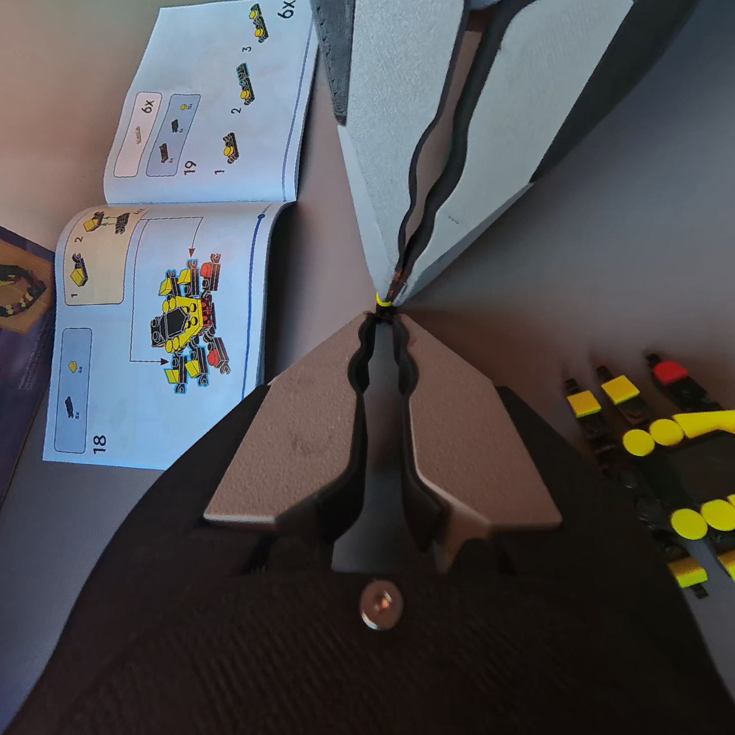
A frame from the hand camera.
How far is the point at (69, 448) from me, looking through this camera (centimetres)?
~16.7 centimetres
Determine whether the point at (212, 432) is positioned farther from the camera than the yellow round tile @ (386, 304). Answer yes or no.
no
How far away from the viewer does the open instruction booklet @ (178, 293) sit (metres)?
~0.155 metres
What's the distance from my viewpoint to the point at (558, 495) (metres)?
~0.068 metres
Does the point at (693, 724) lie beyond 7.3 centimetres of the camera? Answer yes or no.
no
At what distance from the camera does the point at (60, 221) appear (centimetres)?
~19.6 centimetres
